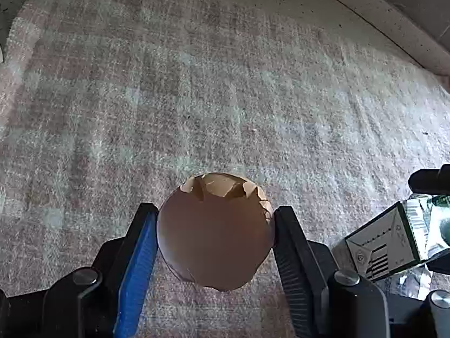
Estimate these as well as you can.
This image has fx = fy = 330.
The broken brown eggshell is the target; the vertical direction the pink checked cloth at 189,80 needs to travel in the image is down.
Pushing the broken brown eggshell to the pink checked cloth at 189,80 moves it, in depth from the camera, farther
